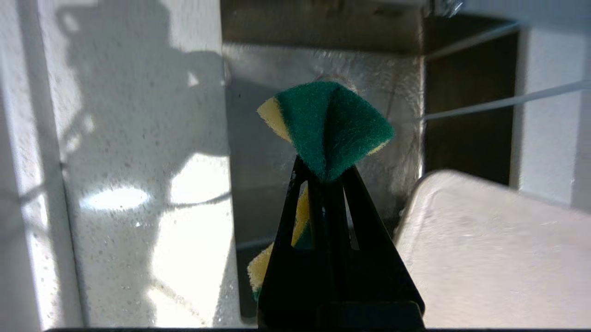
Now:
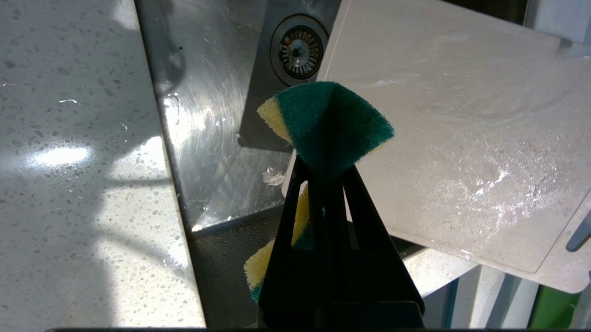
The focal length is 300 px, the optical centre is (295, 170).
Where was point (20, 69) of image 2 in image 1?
[154, 88]
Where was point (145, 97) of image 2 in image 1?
[219, 111]
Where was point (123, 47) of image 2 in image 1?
[211, 80]
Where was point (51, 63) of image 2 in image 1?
[170, 86]
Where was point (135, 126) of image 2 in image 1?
[211, 129]
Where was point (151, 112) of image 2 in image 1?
[222, 121]
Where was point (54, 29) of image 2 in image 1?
[176, 67]
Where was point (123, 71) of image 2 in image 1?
[209, 94]
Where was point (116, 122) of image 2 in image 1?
[199, 125]
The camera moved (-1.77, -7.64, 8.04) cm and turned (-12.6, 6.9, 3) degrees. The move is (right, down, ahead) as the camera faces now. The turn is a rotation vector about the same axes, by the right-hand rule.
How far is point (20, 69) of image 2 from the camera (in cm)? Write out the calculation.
In image 1: (154, 88)
Lens distortion: small
Corrected for the turn = (154, 88) rotated by (12.6, -6.9, -3) degrees = (84, 12)
Parallax in x = 84 - 20 = 64 px
Pixels from centre = 84 - 295 = -211 px
Depth = (focal length · move right - pixels from centre · move ahead) / parallax = (300 · (-1.77) - (-211) · 8.04) / 64 = (-531 - (-1696.44)) / 64 = 1165.44 / 64 = 18.2 cm
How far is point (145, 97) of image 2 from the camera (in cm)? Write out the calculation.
In image 1: (219, 111)
Lens distortion: small
Corrected for the turn = (219, 111) rotated by (12.6, -6.9, -3) degrees = (167, 40)
Parallax in y = 40 - 97 = -57 px
Pixels from centre = 40 - 170 = -130 px
Depth = (focal length · move down - pixels from centre · move ahead) / parallax = (300 · (-7.64) - (-130) · 8.04) / (-57) = (-2292 - (-1045.2)) / (-57) = -1246.8 / (-57) = 21.9 cm
